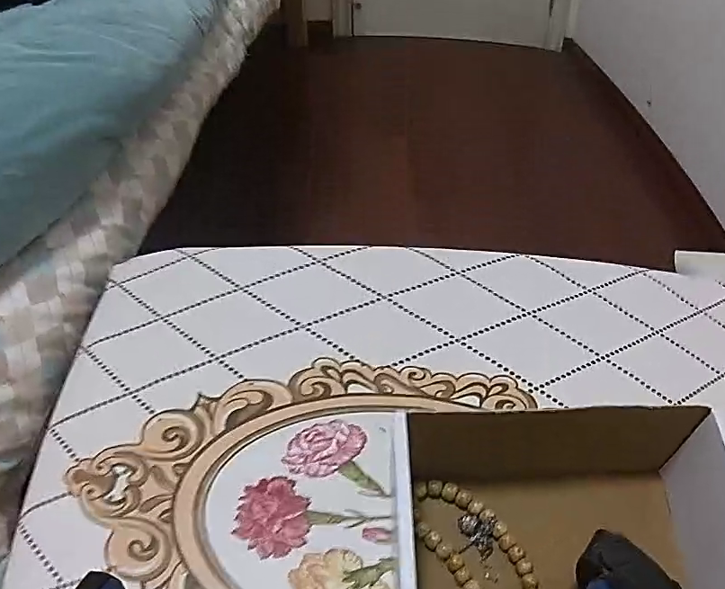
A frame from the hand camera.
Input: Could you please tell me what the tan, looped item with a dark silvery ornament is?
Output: A string of beads
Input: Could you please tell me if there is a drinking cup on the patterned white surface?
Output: No, there isn't.
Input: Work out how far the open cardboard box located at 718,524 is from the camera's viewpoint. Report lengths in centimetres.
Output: Maybe 23.2 centimetres.
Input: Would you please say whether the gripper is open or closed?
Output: The gripper is open.
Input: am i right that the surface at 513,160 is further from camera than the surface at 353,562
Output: yes
